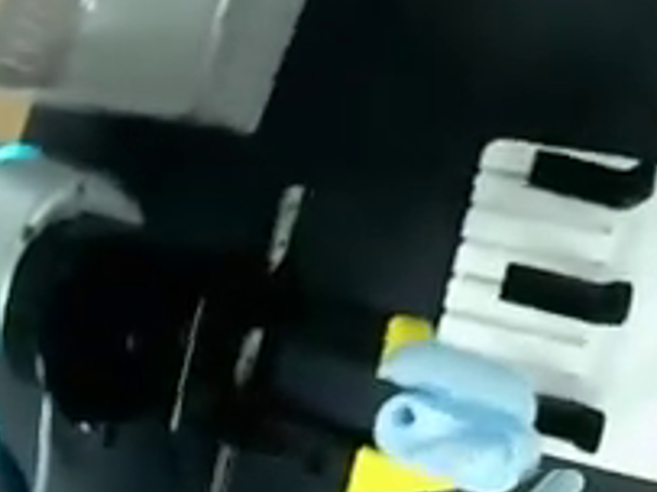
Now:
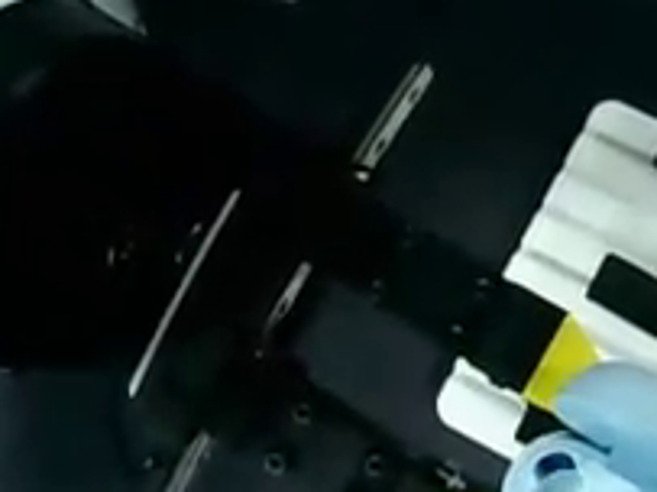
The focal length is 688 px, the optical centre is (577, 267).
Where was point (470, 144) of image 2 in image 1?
[402, 206]
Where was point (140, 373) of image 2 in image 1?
[176, 416]
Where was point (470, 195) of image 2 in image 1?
[411, 245]
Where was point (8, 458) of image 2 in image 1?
out of view
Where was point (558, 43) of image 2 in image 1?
[448, 106]
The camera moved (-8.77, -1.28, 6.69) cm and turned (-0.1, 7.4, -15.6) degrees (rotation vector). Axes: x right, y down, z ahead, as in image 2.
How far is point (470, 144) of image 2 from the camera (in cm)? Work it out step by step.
Same point in image 1: (402, 206)
Lens distortion: small
With the camera's turn undone = (402, 206) rotated by (0.1, -7.4, 15.6) degrees = (329, 143)
Parallax in x = 329 - 470 = -141 px
Pixels from centre = 329 - 577 = -248 px
Depth = (focal length * move right - pixels from centre * move ahead) / parallax = (688 * (-8.77) - (-248) * 6.69) / (-141) = (-6033.76 - (-1659.12)) / (-141) = -4374.64 / (-141) = 31.0 cm
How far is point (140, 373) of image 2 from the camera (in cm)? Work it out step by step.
Same point in image 1: (176, 416)
Lens distortion: too large to triangulate
Estimated depth ≈ 13.2 cm
